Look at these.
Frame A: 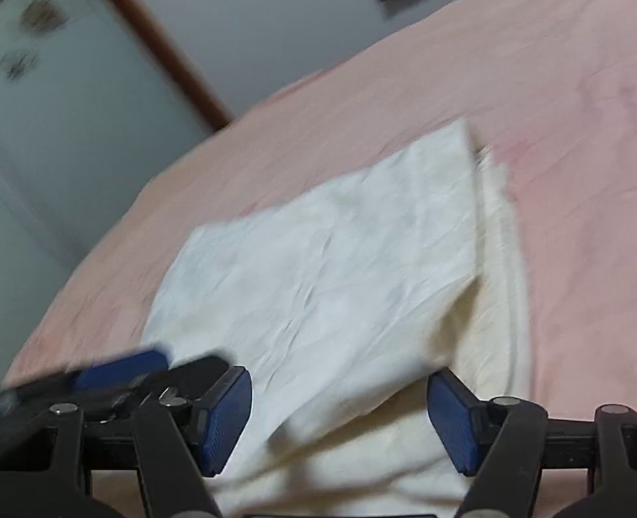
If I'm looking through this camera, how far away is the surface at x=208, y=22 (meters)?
1.58
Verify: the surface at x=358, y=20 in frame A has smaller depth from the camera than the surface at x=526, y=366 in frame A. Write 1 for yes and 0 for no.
0
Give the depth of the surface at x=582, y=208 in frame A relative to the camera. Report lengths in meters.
0.20
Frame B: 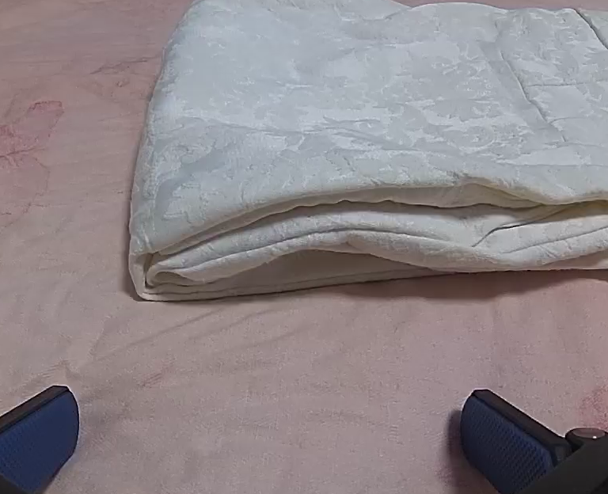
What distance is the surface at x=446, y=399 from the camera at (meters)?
0.15
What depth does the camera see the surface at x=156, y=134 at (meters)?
0.20
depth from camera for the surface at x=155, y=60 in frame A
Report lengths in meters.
1.67
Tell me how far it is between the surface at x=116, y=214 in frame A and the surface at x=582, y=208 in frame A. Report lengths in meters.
1.37
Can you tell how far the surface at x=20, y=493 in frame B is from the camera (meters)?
0.07
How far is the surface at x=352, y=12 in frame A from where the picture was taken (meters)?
1.43
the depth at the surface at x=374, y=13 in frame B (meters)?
0.31
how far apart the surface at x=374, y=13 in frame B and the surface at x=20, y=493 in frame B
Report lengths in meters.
0.30
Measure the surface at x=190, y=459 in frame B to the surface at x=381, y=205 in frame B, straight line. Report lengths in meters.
0.08
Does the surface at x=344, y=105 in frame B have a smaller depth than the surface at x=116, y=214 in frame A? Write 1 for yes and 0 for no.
1
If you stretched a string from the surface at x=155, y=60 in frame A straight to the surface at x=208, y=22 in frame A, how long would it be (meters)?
0.25
